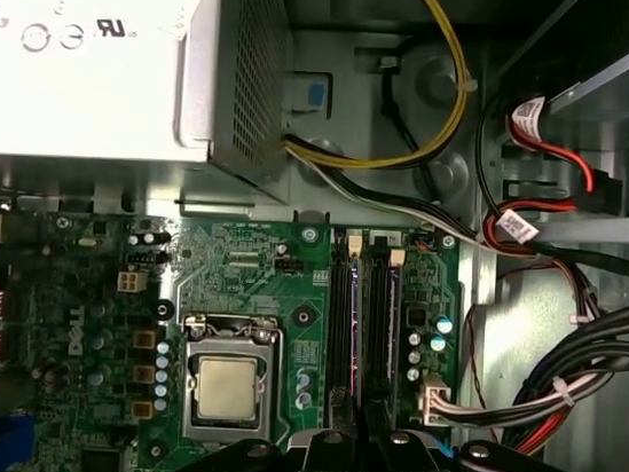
Is point (232, 327) more than 440 mm from where the picture was taken?
A. No B. Yes
A.

From where this photo was taken, how far away is point (431, 339)?
A. 126 mm B. 229 mm
B.

What is the distance between the camera and point (482, 272)?
A. 918 mm B. 470 mm C. 240 mm
C.

From where this photo was taken, how far away is point (285, 404)?
A. 359 mm B. 239 mm
B.

What distance is point (88, 414) from the camera at?
A. 245 mm B. 352 mm
A.

Please tell me the depth of point (89, 375) as seen from the camera.
A. 897 mm B. 466 mm C. 242 mm D. 1727 mm
C.

